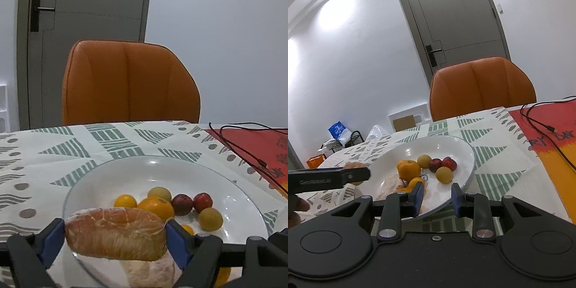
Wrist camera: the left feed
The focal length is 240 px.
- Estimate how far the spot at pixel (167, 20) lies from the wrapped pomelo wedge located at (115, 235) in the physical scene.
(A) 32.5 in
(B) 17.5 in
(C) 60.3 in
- (C) 60.3 in
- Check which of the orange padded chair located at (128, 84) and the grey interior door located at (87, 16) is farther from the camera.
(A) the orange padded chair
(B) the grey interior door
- (B) the grey interior door
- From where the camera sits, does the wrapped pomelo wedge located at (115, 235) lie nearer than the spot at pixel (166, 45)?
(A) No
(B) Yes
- (B) Yes
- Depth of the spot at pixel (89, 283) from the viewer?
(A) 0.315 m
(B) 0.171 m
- (B) 0.171 m
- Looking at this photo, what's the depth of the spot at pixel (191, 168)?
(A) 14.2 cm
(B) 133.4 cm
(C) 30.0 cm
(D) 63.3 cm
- (C) 30.0 cm
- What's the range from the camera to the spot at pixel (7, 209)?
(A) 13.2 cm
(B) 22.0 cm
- (B) 22.0 cm
